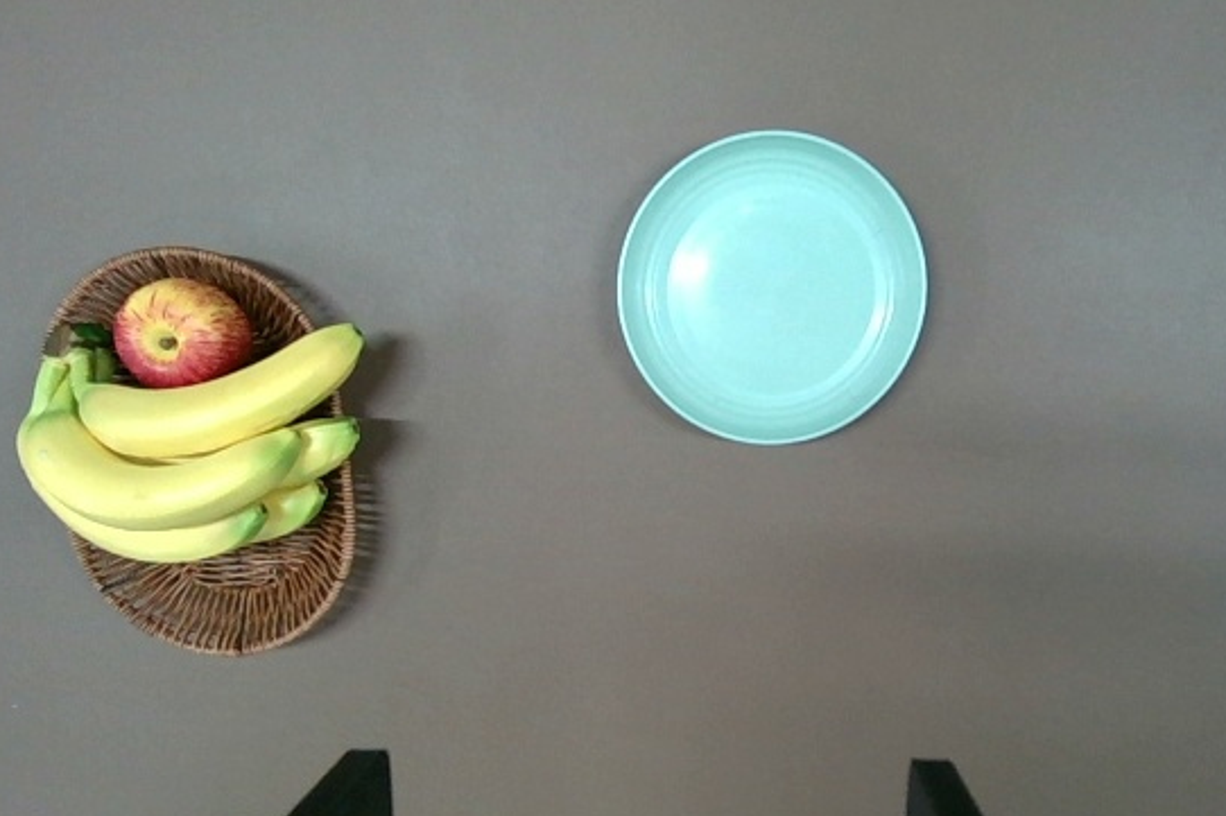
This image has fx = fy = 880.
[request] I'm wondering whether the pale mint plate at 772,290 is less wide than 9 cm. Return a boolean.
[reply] false
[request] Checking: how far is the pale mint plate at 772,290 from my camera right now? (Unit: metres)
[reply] It's about 0.58 m away.
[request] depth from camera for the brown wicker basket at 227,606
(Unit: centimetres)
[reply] 63 cm or so.
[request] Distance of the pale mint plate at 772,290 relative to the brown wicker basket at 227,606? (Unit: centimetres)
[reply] It's about 45 cm.
